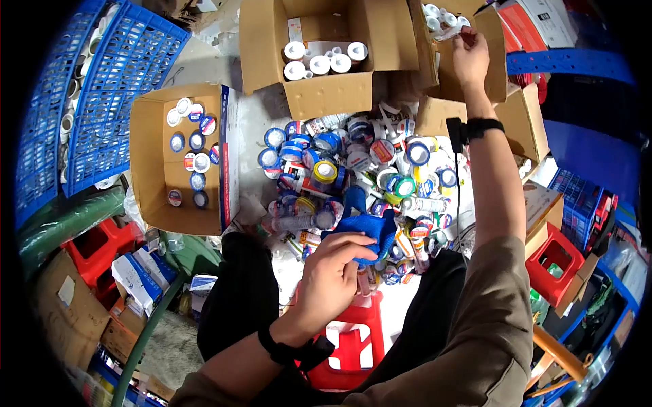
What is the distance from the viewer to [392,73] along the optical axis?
1.755ft

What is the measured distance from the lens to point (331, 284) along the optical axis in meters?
0.235

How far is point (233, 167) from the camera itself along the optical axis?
2.006 feet

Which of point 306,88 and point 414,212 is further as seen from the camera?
point 414,212

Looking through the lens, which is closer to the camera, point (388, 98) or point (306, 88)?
point (306, 88)

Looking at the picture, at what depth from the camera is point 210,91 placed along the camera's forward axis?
57.2cm

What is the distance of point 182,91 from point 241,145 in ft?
1.065

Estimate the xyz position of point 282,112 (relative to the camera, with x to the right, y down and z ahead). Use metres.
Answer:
(-0.178, -0.286, 0.621)

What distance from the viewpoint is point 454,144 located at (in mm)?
337

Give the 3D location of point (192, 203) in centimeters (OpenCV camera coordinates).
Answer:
(-56.3, 1.0, 67.5)

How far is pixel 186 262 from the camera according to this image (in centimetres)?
73.4

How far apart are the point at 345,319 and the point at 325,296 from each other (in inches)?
25.19

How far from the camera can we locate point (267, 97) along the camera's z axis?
0.594 metres

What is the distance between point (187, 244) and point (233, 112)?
58.7 centimetres

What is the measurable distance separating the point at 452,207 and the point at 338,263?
2.386 ft

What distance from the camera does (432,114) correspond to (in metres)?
0.437

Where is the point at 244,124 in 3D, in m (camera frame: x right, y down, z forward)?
(-0.313, -0.258, 0.624)

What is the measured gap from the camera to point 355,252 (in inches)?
10.25

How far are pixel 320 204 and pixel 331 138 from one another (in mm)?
201

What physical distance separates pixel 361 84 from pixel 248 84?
26.1 centimetres

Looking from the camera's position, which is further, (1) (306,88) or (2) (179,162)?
(2) (179,162)
